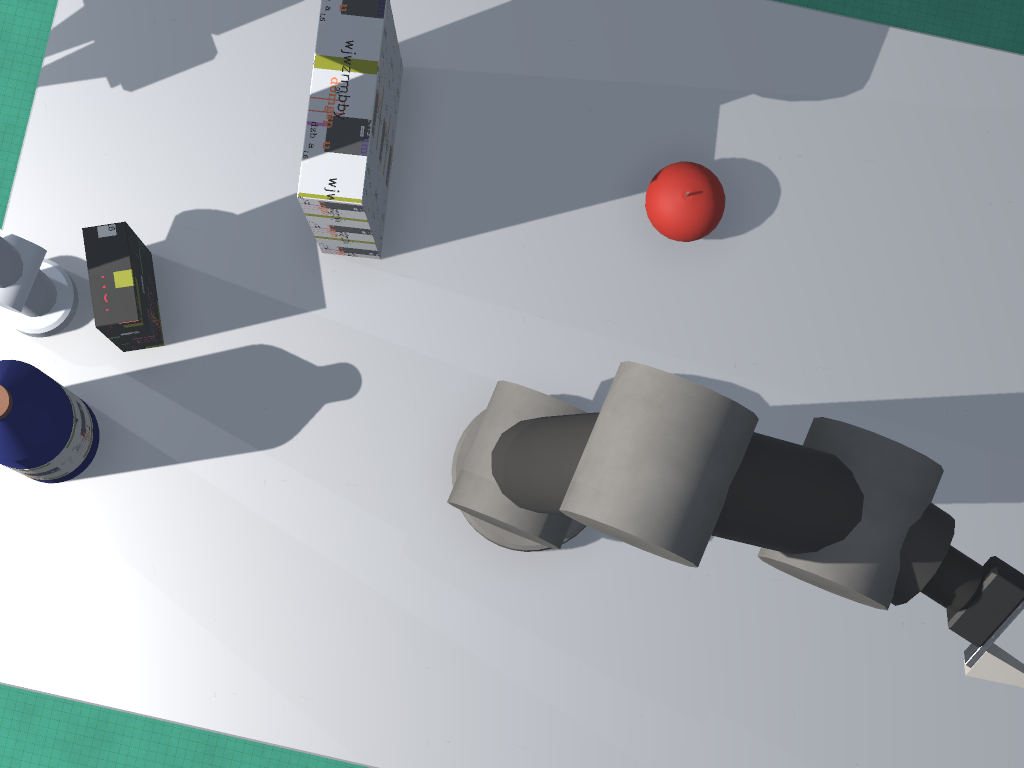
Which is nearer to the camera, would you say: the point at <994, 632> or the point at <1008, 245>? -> the point at <994, 632>
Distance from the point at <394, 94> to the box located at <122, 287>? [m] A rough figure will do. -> about 0.3 meters
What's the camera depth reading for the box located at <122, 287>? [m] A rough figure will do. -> about 2.5 meters
